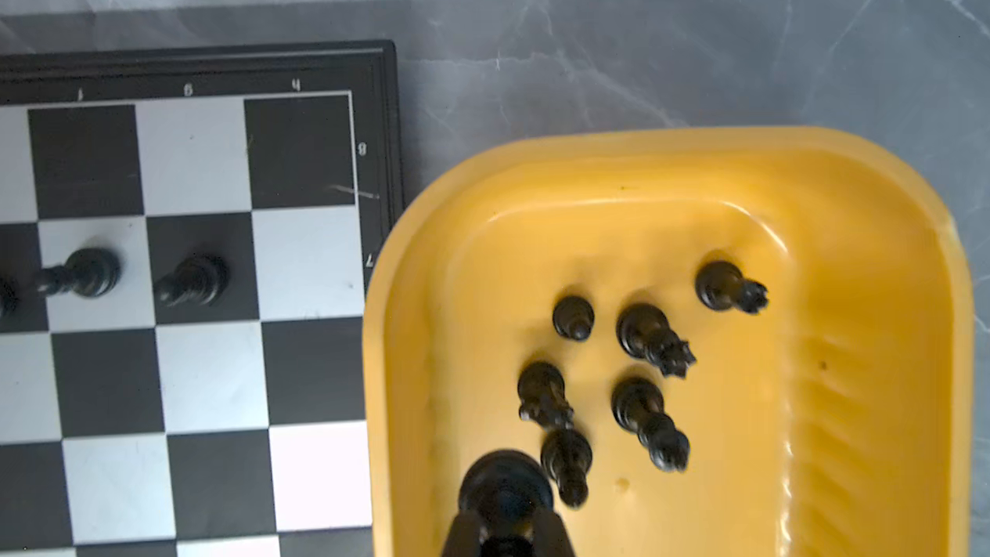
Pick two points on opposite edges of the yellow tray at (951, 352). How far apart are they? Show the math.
True size: about 16.3 cm
Edges: (367, 425), (971, 425)
Size in pixels = 971 - 367 = 604 px
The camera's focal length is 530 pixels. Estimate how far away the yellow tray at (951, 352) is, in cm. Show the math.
Distance = focal length * true size / size in pixels = 530 * 16.3 / 604 = 14.3 cm
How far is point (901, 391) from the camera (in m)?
0.160
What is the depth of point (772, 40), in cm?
20.0
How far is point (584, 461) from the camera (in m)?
0.197
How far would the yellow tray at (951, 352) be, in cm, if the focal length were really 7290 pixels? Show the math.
Distance = focal length * true size / size in pixels = 7290 * 16.3 / 604 = 196.7 cm
